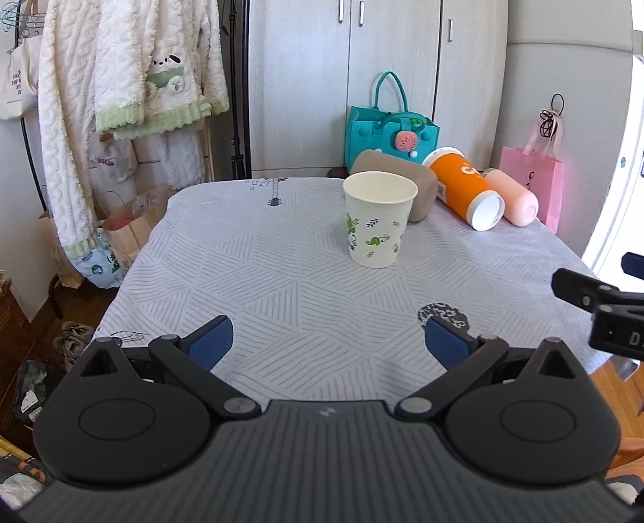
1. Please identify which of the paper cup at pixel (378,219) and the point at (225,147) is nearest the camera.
paper cup at pixel (378,219)
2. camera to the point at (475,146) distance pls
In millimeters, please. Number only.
1121
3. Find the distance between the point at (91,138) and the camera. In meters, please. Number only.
0.837
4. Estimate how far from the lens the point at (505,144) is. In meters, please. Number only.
1.066
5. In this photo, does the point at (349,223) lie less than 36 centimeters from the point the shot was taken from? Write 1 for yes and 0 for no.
1
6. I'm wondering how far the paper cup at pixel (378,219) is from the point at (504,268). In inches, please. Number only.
6.9
